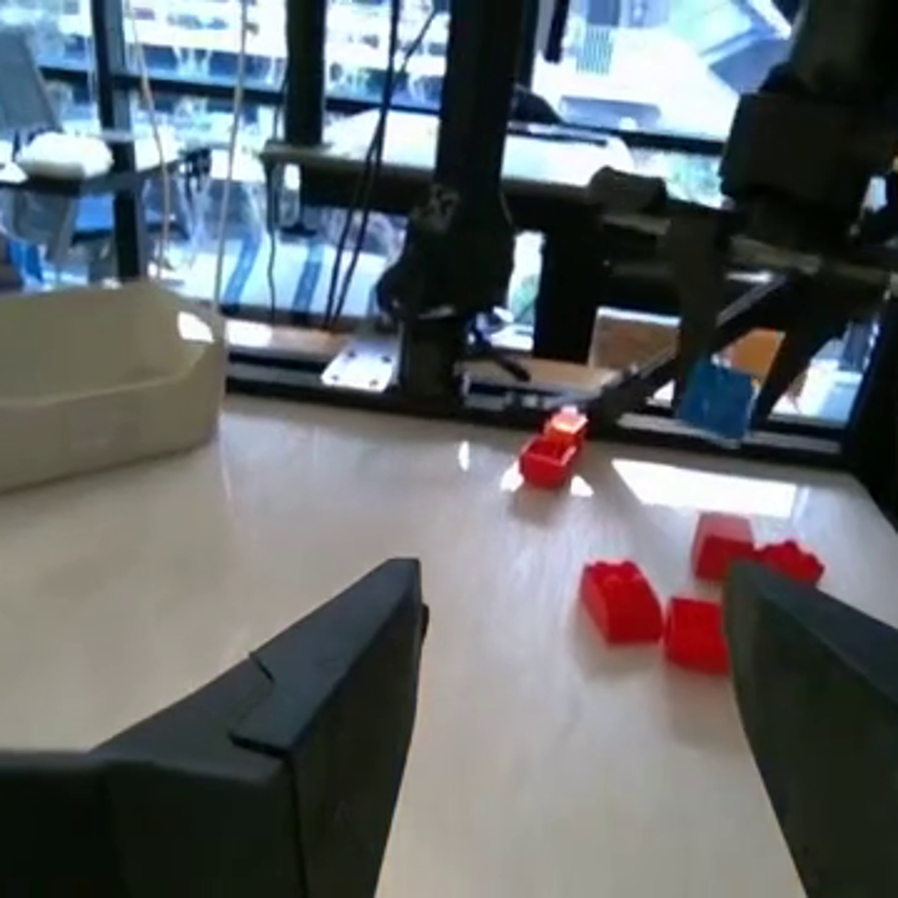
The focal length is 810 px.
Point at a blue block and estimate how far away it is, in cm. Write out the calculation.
Pixel: (712, 410)
Edges: (687, 389), (749, 410)
Size in the image = √((749 - 687)² + (410 - 389)²) = 65 px
Physical size ≈ 2.8 cm
Depth = focal length · physical size / size in the image = 810 · 2.8 / 65 = 34.9 cm
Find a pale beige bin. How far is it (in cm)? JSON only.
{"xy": [18, 350], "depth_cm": 57.0}
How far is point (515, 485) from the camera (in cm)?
57.2
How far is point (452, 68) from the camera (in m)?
0.556
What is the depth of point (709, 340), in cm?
36.5
